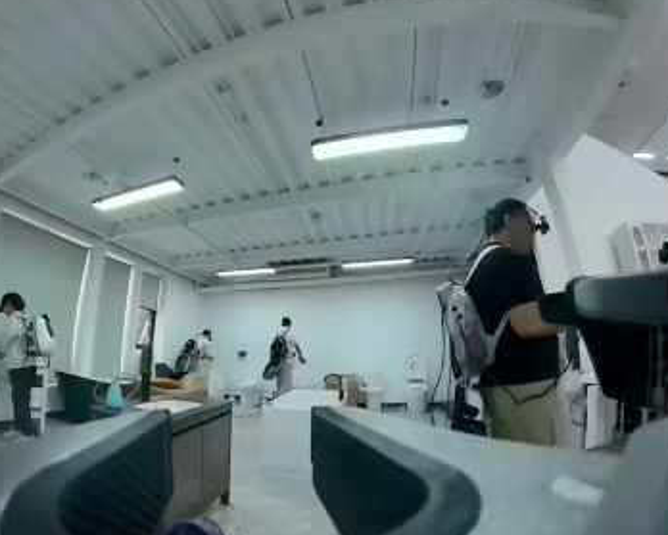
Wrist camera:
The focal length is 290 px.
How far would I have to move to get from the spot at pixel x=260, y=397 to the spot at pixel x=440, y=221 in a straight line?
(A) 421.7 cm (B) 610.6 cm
(A)
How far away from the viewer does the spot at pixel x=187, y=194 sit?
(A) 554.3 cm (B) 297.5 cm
(B)
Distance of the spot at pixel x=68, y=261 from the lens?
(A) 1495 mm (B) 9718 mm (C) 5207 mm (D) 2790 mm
(D)
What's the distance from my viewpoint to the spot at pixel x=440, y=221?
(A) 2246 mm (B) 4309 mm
(B)
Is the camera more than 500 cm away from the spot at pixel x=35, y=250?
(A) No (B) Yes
(A)
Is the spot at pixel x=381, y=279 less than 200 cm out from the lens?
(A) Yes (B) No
(B)
